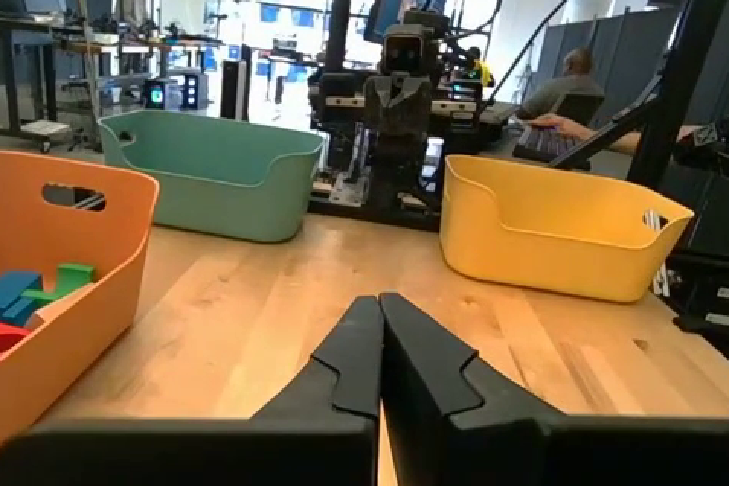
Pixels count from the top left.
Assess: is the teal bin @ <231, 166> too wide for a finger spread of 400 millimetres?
nope
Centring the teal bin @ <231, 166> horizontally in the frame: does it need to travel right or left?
right
